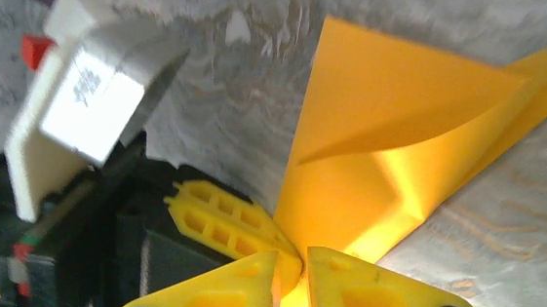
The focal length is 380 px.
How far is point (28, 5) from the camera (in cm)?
54.3
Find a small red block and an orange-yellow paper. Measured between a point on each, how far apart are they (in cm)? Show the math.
Small red block: at (36, 47), depth ≈ 40.7 cm
Orange-yellow paper: at (404, 118), depth ≈ 12.6 cm
Offset across the image ≈ 32.2 cm
Depth offset = 40.7 − 12.6 = 28.1 cm
Straight-line distance = √(offset across the image² + depth offset²) = √(32.2² + 28.1²) = 42.7 cm
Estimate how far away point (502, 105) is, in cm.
10.4
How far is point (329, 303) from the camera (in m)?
0.065
